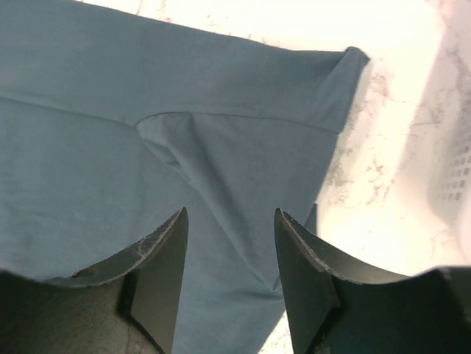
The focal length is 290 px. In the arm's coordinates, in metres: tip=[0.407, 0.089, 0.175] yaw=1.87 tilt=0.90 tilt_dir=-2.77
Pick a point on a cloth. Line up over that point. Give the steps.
Cloth: at (136, 118)
Going straight down, the gripper lands at: (245, 202)
Offset right in the image ≈ -0.121 m
Offset up in the image ≈ 0.093 m
Image right, in the arm's axes = (cos(yaw), sin(yaw)) = (cos(1.87), sin(1.87)) = (-0.295, 0.956)
Image up, in the arm's axes = (-sin(yaw), cos(yaw)) = (-0.956, -0.295)
Move = offset right · image right + offset up · image up = -0.121 · (-0.295, 0.956) + 0.093 · (-0.956, -0.295) = (-0.053, -0.143) m
New position = tip + move = (0.407, 0.089) + (-0.053, -0.143) = (0.354, -0.054) m
Length of the move = √((-0.053)² + (-0.143)²) = 0.153 m
Lined up to begin with (within 0.02 m)? 0.153 ≥ 0.02, so no
